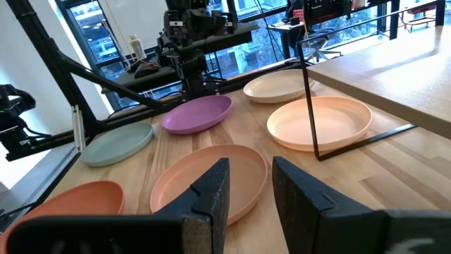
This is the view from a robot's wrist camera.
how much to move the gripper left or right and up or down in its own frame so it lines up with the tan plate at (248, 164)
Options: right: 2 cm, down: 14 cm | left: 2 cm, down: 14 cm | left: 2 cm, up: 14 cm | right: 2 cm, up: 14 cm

right: 2 cm, down: 14 cm

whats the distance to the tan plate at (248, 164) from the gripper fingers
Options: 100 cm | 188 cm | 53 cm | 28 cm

28 cm

